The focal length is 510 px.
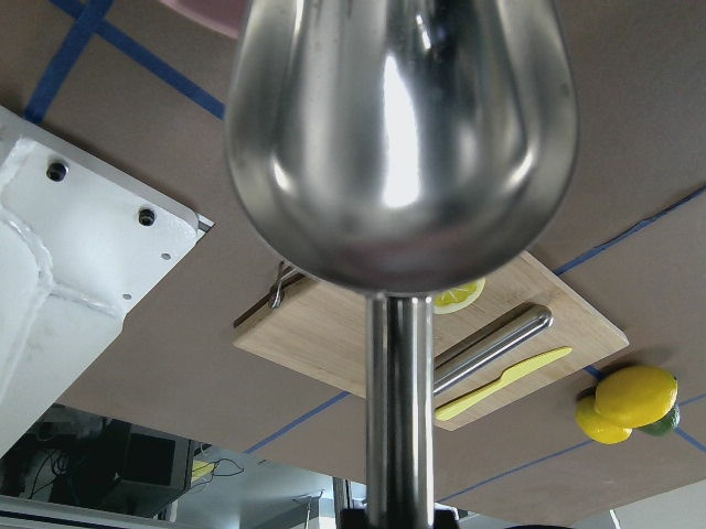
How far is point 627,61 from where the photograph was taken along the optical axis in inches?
12.36

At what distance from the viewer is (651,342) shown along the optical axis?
0.564 meters

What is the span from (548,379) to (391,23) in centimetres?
55.2

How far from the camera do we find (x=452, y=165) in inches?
3.86

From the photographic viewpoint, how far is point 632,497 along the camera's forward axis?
100.6 cm

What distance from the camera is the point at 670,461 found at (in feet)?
2.843

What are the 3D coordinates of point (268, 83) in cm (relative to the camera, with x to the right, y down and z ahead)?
(-1.8, -3.8, 10.8)

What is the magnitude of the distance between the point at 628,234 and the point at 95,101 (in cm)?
41.2

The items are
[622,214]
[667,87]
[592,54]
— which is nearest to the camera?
[592,54]

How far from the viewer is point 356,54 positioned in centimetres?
9.4

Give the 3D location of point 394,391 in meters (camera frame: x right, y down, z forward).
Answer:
(0.008, 0.027, 0.108)

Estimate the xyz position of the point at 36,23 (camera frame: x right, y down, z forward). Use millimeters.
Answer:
(-166, -126, 266)

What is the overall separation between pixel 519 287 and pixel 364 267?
362 millimetres

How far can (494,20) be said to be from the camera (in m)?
0.095

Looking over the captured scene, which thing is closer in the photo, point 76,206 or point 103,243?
point 76,206

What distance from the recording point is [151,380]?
52.8 cm

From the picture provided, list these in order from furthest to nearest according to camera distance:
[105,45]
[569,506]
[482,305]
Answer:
1. [569,506]
2. [482,305]
3. [105,45]

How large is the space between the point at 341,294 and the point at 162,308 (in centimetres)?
15.8

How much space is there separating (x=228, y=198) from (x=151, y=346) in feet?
0.666

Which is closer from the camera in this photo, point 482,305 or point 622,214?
point 622,214

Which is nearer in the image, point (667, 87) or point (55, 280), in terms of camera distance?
point (667, 87)

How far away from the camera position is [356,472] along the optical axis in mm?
762

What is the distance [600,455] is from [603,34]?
0.721m
